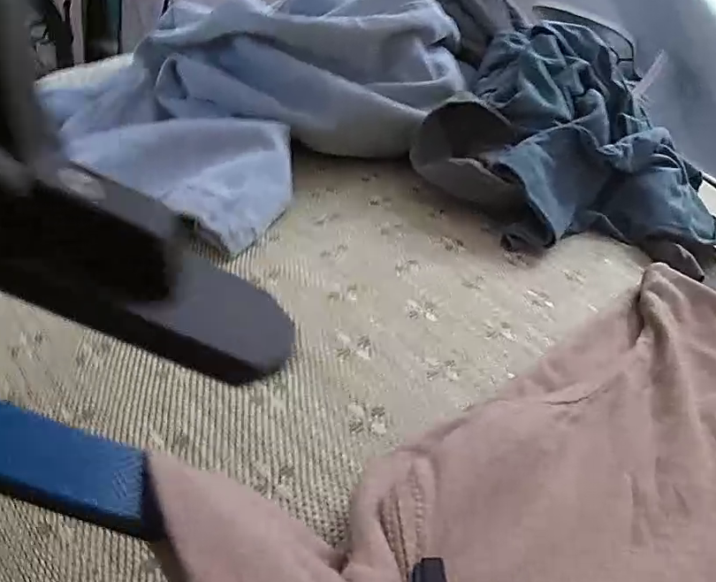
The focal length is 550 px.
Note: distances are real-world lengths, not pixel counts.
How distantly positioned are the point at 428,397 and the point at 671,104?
884 mm

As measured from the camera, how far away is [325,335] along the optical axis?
238 millimetres

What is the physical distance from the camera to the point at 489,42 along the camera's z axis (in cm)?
48.3

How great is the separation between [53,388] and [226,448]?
3.16 inches

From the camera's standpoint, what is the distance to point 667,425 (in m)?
0.209

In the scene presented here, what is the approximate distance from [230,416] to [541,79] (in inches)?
13.63

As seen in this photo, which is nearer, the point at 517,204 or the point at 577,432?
the point at 577,432

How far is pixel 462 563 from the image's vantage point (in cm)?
14.9

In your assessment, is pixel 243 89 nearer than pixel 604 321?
No

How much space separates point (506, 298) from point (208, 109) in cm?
25.4

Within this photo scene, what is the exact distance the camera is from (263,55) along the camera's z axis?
0.360 m

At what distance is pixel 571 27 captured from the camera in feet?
1.457

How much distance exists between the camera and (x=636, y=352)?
24.9 cm

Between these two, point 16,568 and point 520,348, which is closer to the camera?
point 16,568

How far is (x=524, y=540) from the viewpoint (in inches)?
6.23

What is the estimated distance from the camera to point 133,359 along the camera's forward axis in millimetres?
211

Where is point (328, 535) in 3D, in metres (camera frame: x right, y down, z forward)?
(-0.010, 0.076, 0.158)

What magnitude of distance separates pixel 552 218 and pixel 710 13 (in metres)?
0.784

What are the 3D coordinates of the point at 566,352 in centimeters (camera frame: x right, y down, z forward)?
(10.0, 2.7, 24.8)

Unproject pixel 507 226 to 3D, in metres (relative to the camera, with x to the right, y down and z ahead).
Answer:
(0.095, -0.044, 0.345)

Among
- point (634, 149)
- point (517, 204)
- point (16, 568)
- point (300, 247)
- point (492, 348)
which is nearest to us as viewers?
point (16, 568)

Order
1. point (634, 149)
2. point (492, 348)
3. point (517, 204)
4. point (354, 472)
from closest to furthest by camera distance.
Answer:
point (354, 472)
point (492, 348)
point (517, 204)
point (634, 149)

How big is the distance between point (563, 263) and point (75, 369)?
0.282m
